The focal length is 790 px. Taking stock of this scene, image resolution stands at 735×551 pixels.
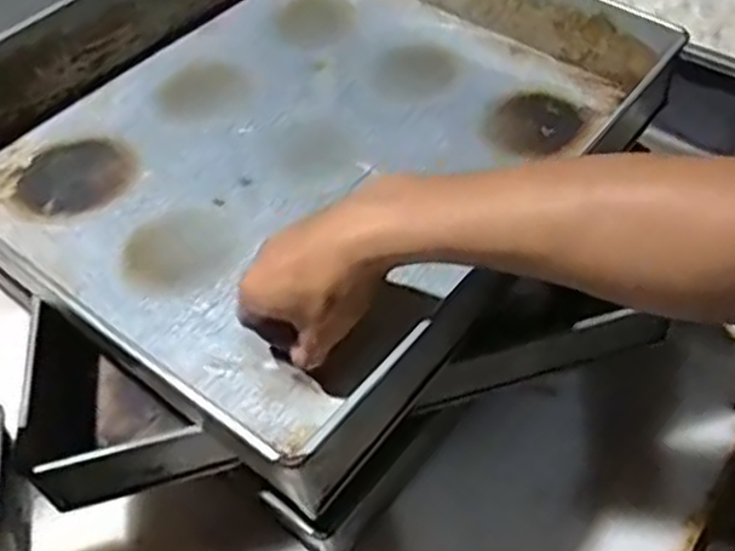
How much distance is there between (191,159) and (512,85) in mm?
255

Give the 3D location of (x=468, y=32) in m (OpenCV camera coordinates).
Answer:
(0.086, -0.212, 0.668)

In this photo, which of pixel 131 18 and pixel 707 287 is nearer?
pixel 707 287

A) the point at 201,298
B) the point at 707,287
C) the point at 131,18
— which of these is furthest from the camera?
the point at 131,18

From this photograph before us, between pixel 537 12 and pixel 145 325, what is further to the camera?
pixel 537 12

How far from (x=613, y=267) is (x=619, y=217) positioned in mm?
22

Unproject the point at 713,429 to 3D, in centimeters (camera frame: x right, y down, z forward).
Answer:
(24.4, 10.9, 55.1)

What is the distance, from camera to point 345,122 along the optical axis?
0.623 meters

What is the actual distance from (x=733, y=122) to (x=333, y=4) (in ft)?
1.255

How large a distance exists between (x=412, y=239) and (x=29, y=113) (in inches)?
15.99

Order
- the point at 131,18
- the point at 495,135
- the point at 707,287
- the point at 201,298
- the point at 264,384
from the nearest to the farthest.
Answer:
1. the point at 707,287
2. the point at 264,384
3. the point at 201,298
4. the point at 495,135
5. the point at 131,18

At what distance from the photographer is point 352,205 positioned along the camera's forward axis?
1.257ft

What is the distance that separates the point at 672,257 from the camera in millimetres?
313

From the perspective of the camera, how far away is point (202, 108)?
63.4 centimetres

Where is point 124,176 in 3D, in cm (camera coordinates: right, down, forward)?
(-17.4, -7.4, 60.3)

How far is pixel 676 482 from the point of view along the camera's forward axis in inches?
21.14

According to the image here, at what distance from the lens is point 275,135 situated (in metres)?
0.616

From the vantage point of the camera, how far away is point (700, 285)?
0.312m

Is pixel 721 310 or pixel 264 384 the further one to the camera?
pixel 264 384

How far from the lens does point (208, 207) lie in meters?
0.576

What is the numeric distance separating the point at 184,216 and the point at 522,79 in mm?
281

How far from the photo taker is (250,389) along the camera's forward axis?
1.574ft
